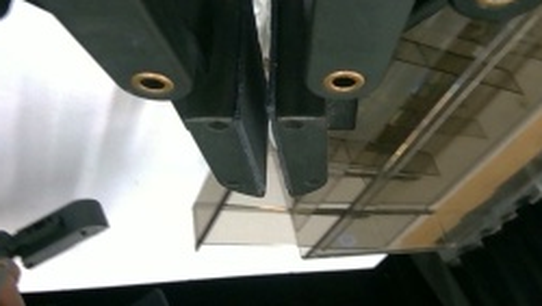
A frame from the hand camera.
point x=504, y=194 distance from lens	31 cm
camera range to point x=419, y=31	22 cm
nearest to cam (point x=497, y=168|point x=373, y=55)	Point x=373, y=55
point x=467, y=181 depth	31 cm
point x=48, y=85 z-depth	28 cm
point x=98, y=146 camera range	33 cm
